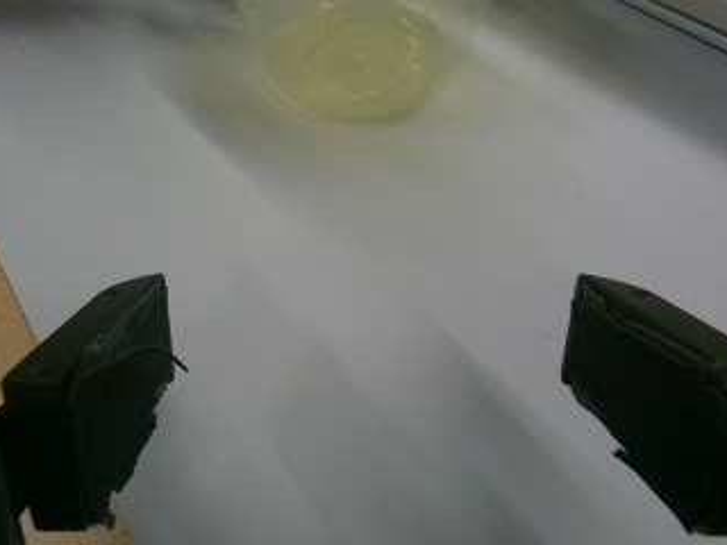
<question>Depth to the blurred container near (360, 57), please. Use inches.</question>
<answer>Maybe 7.8 in.</answer>
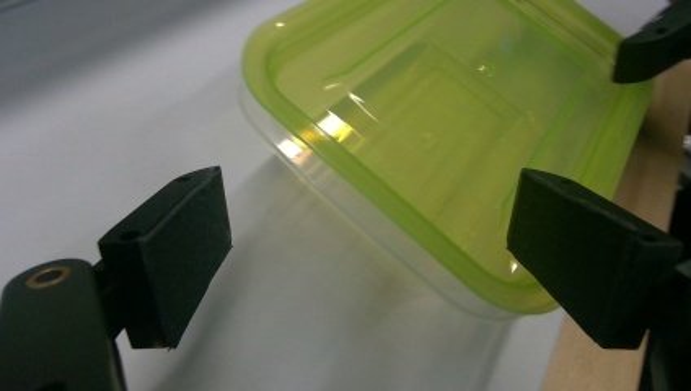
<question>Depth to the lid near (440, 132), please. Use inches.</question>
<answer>Maybe 6.9 in.</answer>
